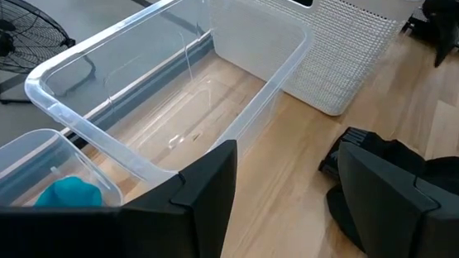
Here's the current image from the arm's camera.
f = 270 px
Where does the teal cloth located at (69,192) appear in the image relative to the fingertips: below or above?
In the image, the teal cloth located at (69,192) is below the fingertips.
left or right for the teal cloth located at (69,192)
Should be left.
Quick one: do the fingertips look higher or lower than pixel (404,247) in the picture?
In the picture, the fingertips appear higher than pixel (404,247).
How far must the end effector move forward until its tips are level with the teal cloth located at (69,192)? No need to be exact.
About 149 mm, forward only.
